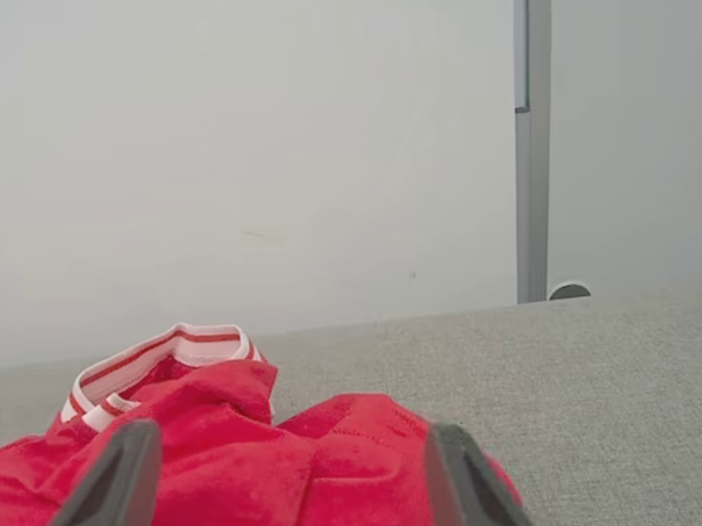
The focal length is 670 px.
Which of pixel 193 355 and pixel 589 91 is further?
pixel 589 91

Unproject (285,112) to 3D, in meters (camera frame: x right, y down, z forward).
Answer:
(-0.061, -0.134, 0.627)

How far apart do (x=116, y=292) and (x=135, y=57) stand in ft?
0.734

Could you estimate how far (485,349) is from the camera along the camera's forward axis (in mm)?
403

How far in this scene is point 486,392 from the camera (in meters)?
0.353

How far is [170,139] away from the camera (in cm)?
62.8

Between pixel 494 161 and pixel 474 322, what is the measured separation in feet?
0.812

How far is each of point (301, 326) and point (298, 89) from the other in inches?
8.99

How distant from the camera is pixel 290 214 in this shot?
25.78 inches

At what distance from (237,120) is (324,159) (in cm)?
8.6

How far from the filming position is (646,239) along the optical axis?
691 millimetres

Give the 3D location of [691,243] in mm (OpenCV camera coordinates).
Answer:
(331, -16, 694)

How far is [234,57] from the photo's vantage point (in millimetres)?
610

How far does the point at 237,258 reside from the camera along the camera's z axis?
667 millimetres

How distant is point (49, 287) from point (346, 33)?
376 millimetres

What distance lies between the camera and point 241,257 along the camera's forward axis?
0.668m

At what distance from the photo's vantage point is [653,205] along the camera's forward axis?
2.235 ft

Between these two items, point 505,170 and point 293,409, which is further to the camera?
point 505,170

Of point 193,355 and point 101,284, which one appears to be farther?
point 101,284

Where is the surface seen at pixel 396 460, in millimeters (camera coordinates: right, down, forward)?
(16, 69, 231)

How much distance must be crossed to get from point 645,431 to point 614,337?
0.098 meters
